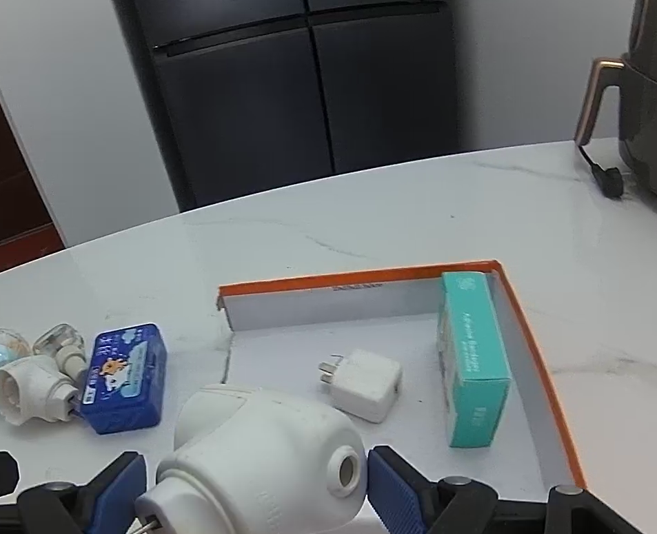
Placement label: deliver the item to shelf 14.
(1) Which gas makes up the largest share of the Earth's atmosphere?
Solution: Nitrogen
(2) Given 80cm, is the adapter near (x=364, y=383) nearer the camera than that? Answer yes or no.
Solution: yes
(3) the spot at pixel (x=549, y=480) vs the spot at pixel (x=105, y=529), which is further away
Solution: the spot at pixel (x=549, y=480)
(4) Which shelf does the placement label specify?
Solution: Shelf 14
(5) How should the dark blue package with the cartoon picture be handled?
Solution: Grip it gently by its sides
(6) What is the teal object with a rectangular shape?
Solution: A small carton
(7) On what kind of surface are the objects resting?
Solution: They are resting on a white, marble-patterned tabletop.
